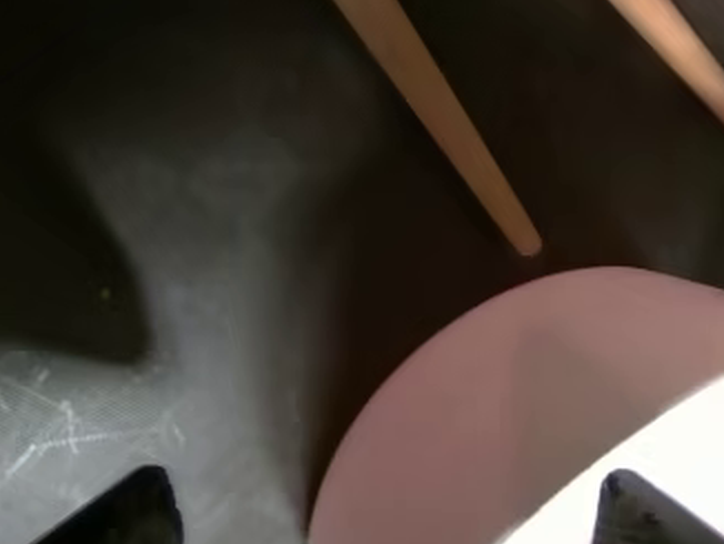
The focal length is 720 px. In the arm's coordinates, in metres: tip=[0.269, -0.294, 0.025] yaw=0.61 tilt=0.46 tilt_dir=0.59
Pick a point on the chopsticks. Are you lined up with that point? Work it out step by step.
Chopsticks: pixel (394, 56)
Spot straight below the gripper: (370, 510)
Error right in the picture ≈ 0.016 m
Error up in the picture ≈ 0.052 m
Picture right, in the arm's axes = (cos(yaw), sin(yaw)) = (cos(0.61), sin(0.61)) = (0.820, 0.573)
Picture up, in the arm's axes = (-sin(yaw), cos(yaw)) = (-0.573, 0.820)
Move = error right × picture right + error up × picture up = 0.016 × (0.820, 0.573) + 0.052 × (-0.573, 0.820) = (-0.017, 0.052) m
Target = tip + move = (0.269, -0.294) + (-0.017, 0.052) = (0.252, -0.242) m
Distance to move = √((-0.017)² + 0.052²) = 0.055 m
Lined up (within 0.02 m)? 0.055 ≥ 0.02, so no
